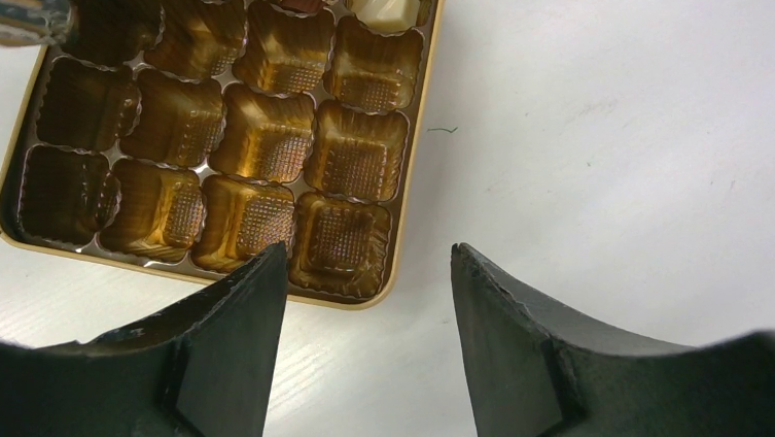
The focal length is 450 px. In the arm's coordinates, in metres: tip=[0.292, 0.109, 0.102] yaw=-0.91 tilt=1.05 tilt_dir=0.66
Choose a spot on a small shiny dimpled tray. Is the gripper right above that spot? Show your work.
Small shiny dimpled tray: pixel (200, 176)
Spot straight below the gripper: (368, 260)
Gap right in the image ≈ -0.073 m
Gap up in the image ≈ 0.035 m
Image right, in the arm's axes = (cos(yaw), sin(yaw)) = (cos(-0.91), sin(-0.91)) = (0.614, -0.790)
Image up, in the arm's axes = (-sin(yaw), cos(yaw)) = (0.790, 0.614)
Move = gap right × image right + gap up × image up = -0.073 × (0.614, -0.790) + 0.035 × (0.790, 0.614) = (-0.017, 0.079) m
Target = tip + move = (0.292, 0.109) + (-0.017, 0.079) = (0.275, 0.188) m
Length of the move = √((-0.017)² + 0.079²) = 0.081 m
Lined up (within 0.02 m)? 0.081 ≥ 0.02, so no
